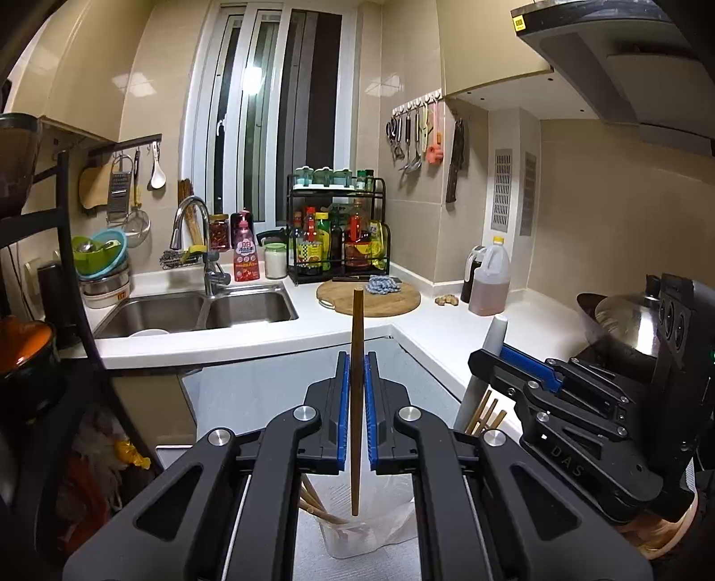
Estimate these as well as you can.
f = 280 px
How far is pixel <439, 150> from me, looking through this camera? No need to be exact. Roughly 76 cm from the viewpoint.
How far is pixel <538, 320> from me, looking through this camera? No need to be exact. Roughly 76 cm from the viewpoint.
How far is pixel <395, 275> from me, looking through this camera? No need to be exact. Roughly 112 cm from the viewpoint.
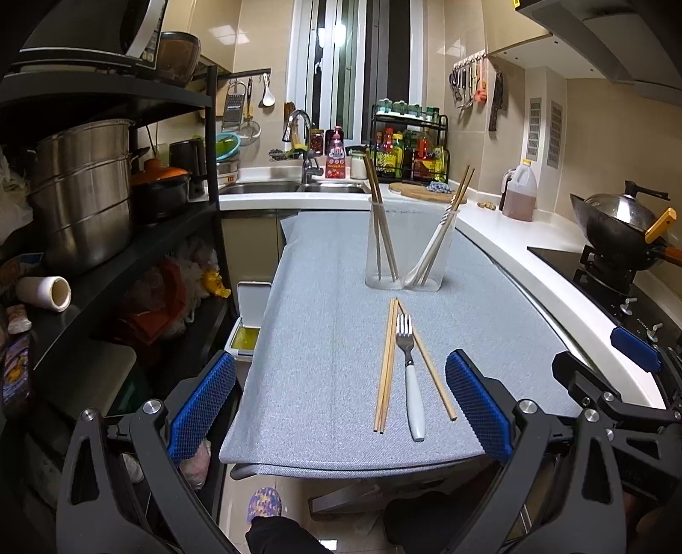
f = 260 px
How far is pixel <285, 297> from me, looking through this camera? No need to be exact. Roughly 43 cm from the viewpoint.
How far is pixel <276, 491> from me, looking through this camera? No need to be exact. Roughly 67 cm from the viewpoint.
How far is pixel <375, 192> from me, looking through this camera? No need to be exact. Roughly 39 cm from the viewpoint.
